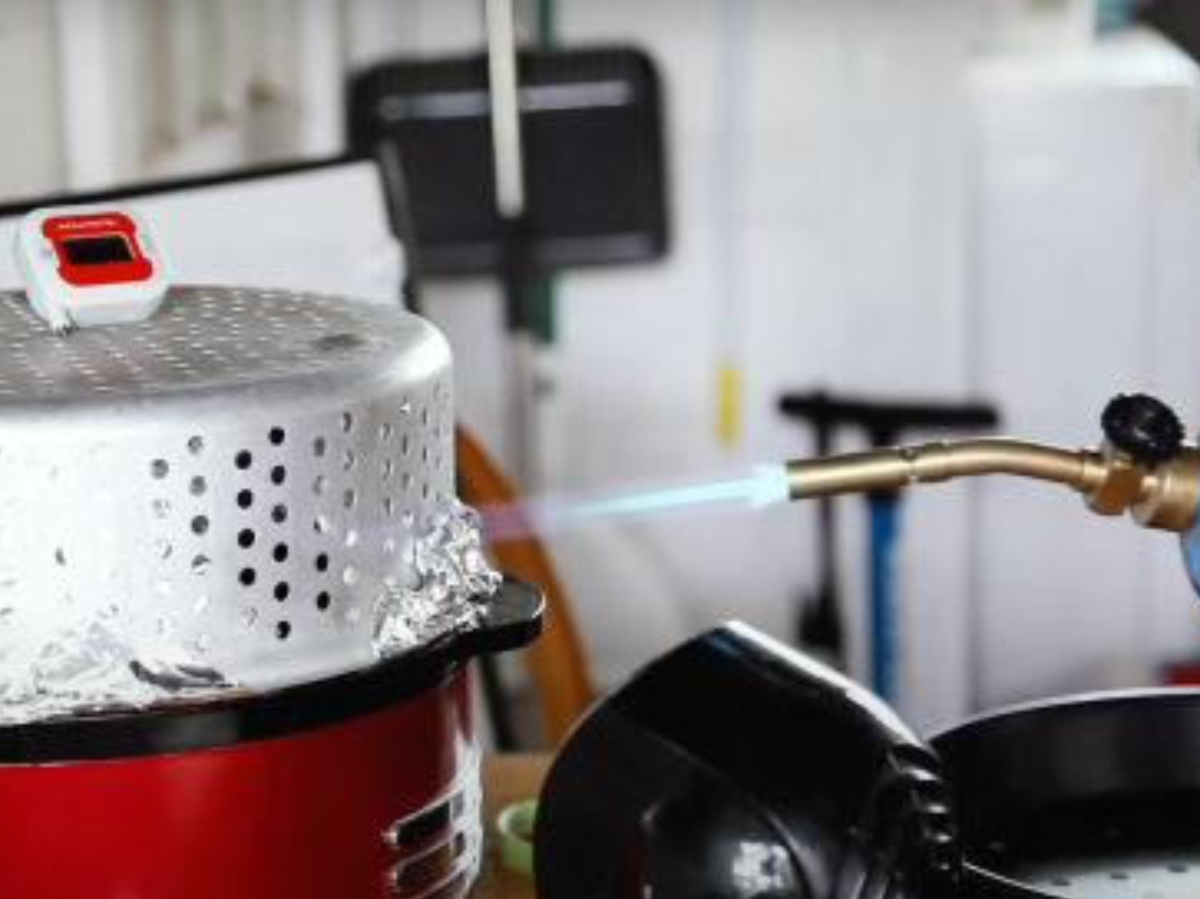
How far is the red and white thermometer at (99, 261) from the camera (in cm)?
87.1
